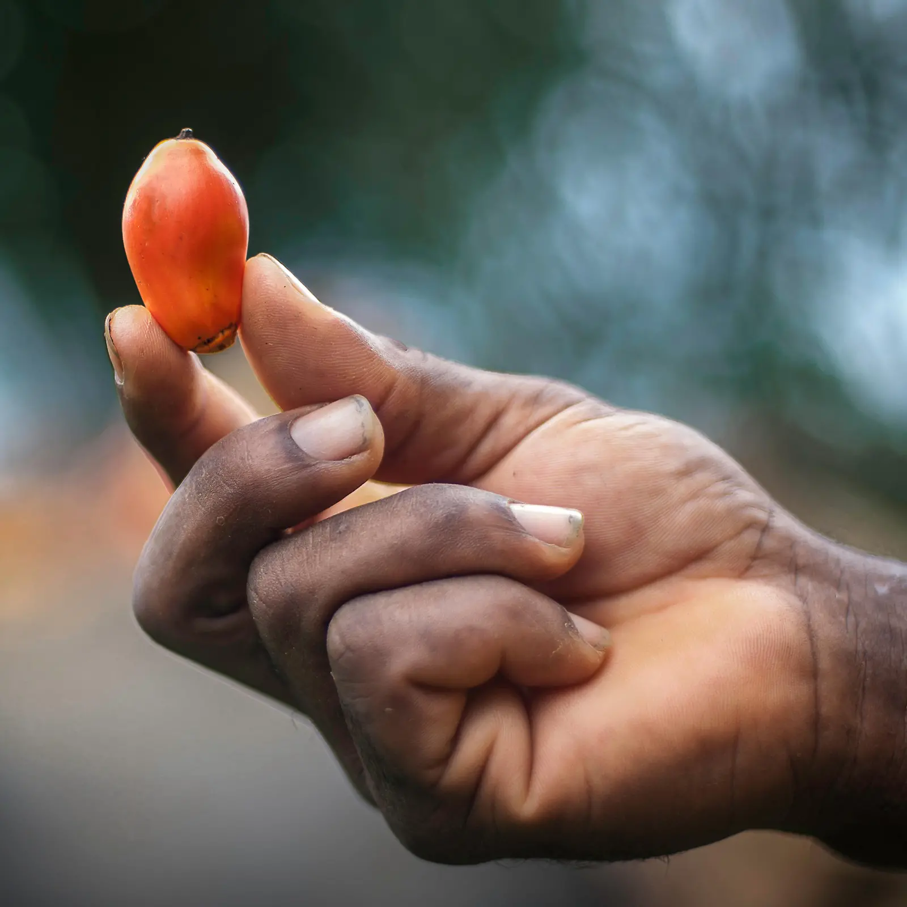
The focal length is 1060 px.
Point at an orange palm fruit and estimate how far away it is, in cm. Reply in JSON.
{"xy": [188, 243], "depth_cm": 20.4}
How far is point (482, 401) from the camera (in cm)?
24.5
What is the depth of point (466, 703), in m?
0.21
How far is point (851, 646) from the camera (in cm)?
22.0
